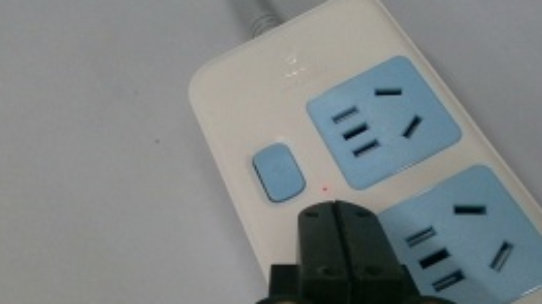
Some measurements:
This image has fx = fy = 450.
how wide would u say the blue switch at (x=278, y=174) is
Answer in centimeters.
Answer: 1.1 cm
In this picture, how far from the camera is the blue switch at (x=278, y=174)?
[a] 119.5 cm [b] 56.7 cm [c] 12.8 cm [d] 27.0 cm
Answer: c
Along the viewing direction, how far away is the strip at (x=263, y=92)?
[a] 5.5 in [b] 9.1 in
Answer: a
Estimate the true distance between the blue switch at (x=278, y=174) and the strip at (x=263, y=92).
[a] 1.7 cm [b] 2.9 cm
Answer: b
